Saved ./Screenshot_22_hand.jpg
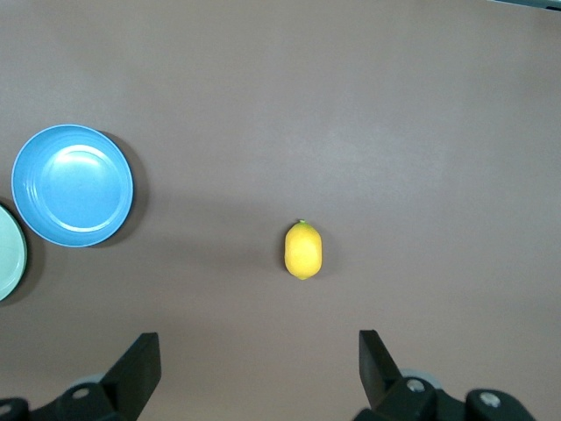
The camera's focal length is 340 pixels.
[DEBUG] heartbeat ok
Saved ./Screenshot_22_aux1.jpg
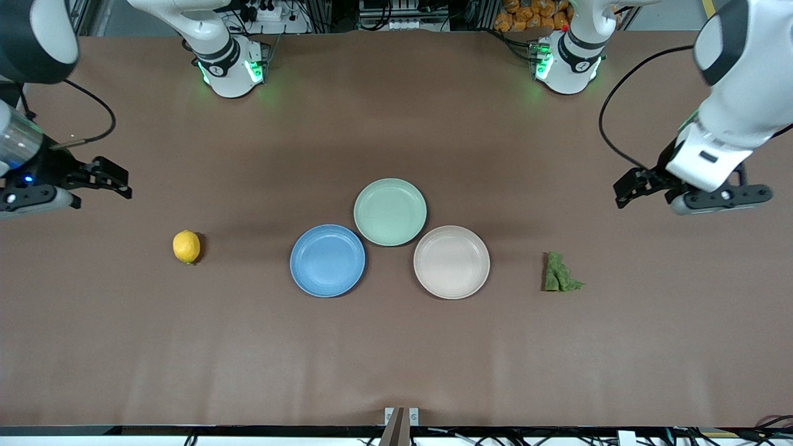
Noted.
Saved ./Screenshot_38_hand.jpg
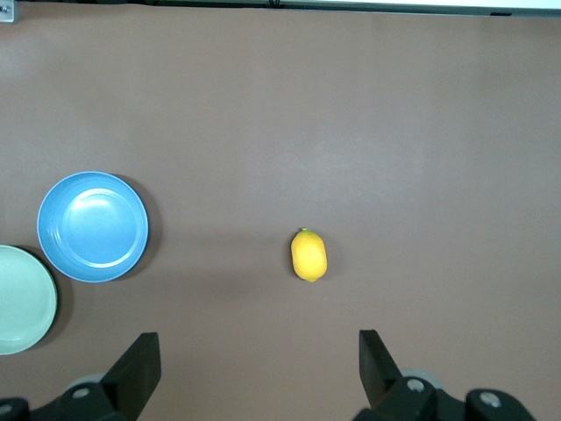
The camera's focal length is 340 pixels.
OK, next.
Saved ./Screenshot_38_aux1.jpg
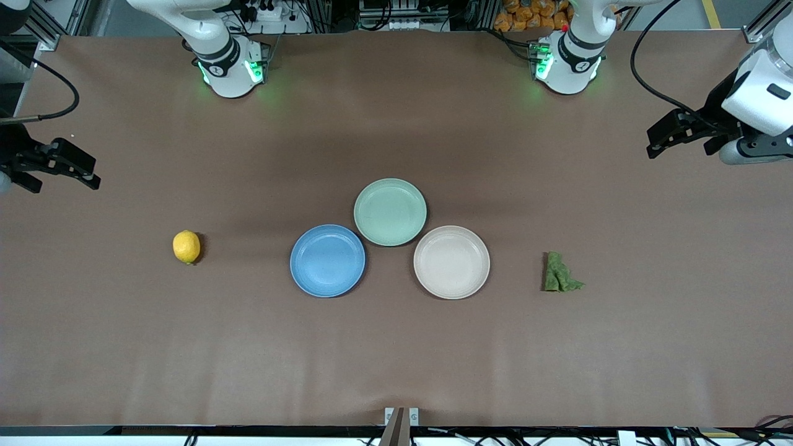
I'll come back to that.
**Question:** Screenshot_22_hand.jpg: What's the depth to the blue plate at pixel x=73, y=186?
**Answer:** approximately 55.4 centimetres

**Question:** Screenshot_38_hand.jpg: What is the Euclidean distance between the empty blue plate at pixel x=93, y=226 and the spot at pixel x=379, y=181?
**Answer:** approximately 52.3 centimetres

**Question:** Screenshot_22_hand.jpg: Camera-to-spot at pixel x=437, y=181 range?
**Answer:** approximately 54.9 centimetres

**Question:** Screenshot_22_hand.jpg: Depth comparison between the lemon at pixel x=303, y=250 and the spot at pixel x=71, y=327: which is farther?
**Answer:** the spot at pixel x=71, y=327

